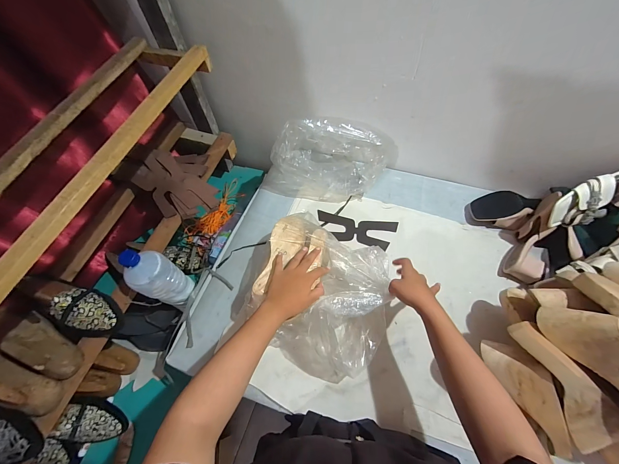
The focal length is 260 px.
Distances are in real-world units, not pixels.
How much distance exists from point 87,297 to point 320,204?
1.865 feet

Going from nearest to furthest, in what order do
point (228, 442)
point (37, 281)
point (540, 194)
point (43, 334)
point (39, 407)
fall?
point (39, 407)
point (43, 334)
point (37, 281)
point (540, 194)
point (228, 442)

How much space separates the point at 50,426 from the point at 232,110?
850 mm

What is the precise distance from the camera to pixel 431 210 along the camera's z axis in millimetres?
739

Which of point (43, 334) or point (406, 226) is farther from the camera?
point (406, 226)

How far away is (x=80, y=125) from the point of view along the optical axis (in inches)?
23.71

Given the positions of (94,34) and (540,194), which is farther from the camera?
(540,194)

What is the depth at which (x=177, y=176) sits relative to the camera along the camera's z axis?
2.300 ft

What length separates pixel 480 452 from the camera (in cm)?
32.9

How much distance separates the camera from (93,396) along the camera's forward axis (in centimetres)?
59.6

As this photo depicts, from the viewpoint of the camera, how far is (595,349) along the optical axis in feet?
1.232

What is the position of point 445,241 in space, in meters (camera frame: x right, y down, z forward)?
(0.346, 0.025, 0.668)

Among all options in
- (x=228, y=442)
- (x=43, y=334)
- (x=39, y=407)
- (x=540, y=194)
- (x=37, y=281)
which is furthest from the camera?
(x=228, y=442)

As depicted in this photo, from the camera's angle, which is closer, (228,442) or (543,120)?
(543,120)

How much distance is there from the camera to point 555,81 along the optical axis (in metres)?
0.535

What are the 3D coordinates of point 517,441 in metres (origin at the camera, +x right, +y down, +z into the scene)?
(0.237, 0.239, 0.300)

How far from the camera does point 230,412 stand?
0.352m

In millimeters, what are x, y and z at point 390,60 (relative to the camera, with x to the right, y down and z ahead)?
(175, -371, 571)

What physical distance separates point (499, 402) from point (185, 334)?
0.573 meters

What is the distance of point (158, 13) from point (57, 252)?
2.009ft

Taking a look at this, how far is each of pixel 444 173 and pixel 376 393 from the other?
606mm

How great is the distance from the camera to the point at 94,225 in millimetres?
685
